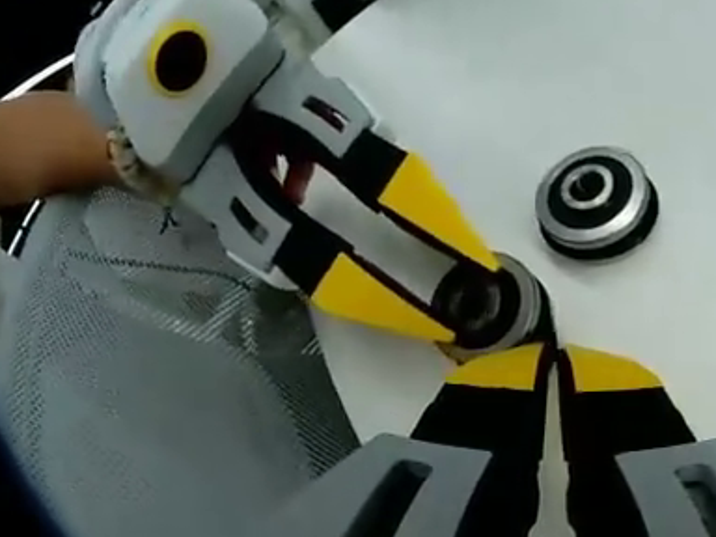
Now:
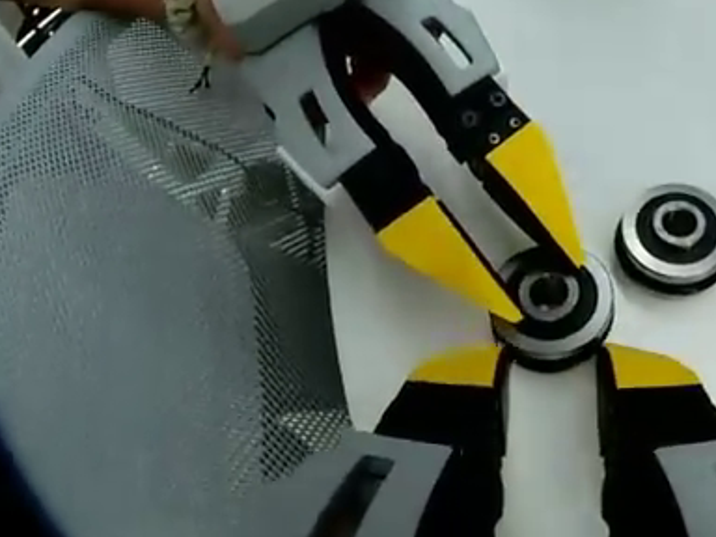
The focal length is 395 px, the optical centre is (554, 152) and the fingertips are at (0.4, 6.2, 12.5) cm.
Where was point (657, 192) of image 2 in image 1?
[561, 167]
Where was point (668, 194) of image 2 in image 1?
[571, 165]
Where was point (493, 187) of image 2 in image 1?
[402, 225]
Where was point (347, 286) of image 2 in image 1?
[337, 358]
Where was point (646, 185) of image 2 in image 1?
[551, 165]
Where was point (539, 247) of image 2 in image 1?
[459, 263]
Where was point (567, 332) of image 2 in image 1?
[499, 335]
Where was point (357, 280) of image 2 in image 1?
[344, 350]
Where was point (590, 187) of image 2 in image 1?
[507, 185]
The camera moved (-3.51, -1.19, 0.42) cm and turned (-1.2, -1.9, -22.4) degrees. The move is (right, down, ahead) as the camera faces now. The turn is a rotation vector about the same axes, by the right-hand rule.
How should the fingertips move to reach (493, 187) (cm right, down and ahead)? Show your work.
Same point in image 1: (402, 225)
Lens distortion: too large to triangulate
Depth by eye ≈ 13.4 cm
Right of the camera = (x - centre x) * depth / focal length = (493 - 554) * 13.4 / 395 = -2.1 cm
Down from the camera = (y - centre y) * depth / focal length = (187 - 152) * 13.4 / 395 = 1.2 cm
Offset = (right, down, depth) - fingertips = (-2.1, 1.2, 13.4) - (0.4, 6.2, 12.5) = (-2.5, -5.0, 0.9) cm
Between the fingers? no
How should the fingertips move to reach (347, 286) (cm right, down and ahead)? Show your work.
Same point in image 1: (337, 358)
Lens distortion: too large to triangulate
Depth by eye ≈ 14.9 cm
Right of the camera ≈ -9.0 cm
Down from the camera ≈ 5.8 cm
Offset = (right, down, depth) - fingertips = (-9.0, 5.8, 14.9) - (0.4, 6.2, 12.5) = (-9.4, -0.4, 2.4) cm
Between the fingers? no
